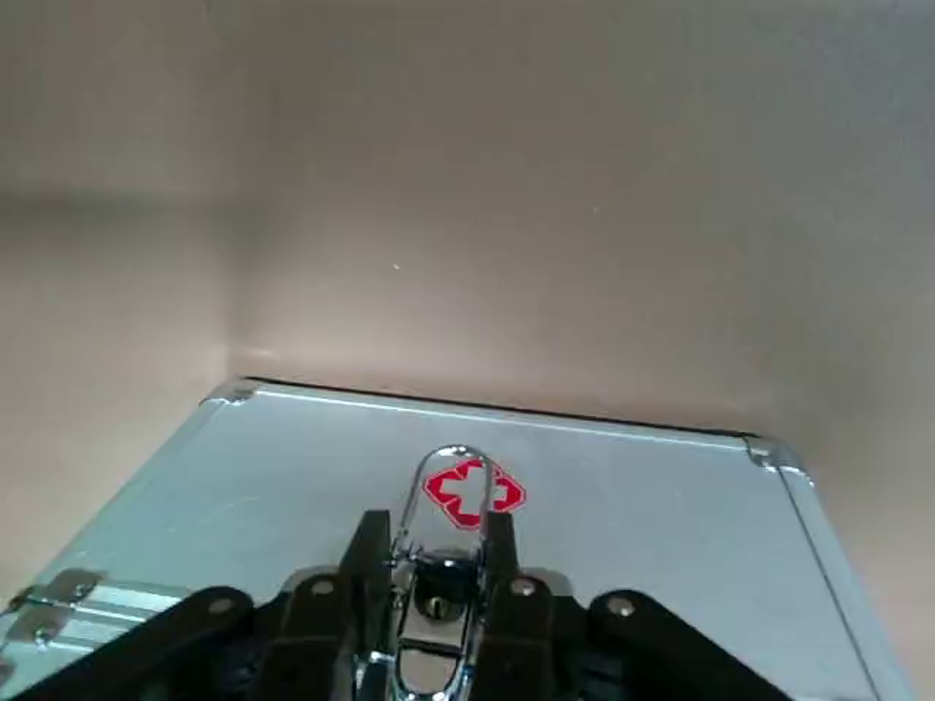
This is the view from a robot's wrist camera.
What offset, measured in the gripper's frame, separates the fingertips from the chrome clasp at (433, 659)?
Left by 0.0 inches, then down by 0.7 inches, then back by 1.0 inches

